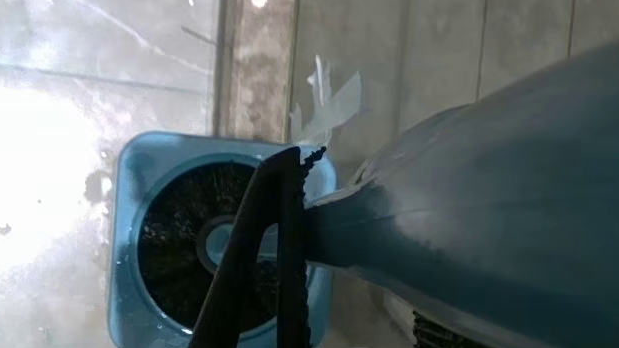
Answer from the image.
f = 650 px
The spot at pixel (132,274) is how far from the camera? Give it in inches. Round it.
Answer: Roughly 11 in.
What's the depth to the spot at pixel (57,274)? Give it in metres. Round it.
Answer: Roughly 0.42 m.
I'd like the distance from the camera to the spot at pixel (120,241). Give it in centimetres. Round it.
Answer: Roughly 28 cm.
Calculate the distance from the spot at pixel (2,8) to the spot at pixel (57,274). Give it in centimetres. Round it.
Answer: Roughly 18 cm.
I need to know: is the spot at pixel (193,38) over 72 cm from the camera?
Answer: Nope.
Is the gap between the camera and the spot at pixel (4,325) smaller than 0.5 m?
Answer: Yep.
